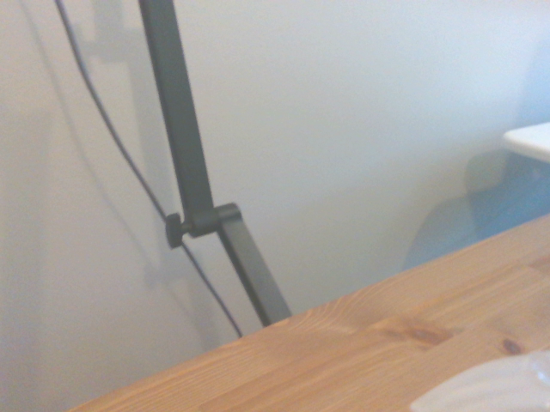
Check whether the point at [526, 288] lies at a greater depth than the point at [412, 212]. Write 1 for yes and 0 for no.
0
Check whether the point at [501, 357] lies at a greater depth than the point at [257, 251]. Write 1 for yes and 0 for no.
0
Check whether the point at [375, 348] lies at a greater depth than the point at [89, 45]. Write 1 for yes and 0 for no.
0
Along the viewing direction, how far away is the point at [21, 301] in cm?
About 58.3 cm
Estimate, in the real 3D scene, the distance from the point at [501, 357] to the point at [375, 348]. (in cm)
About 9.1 cm
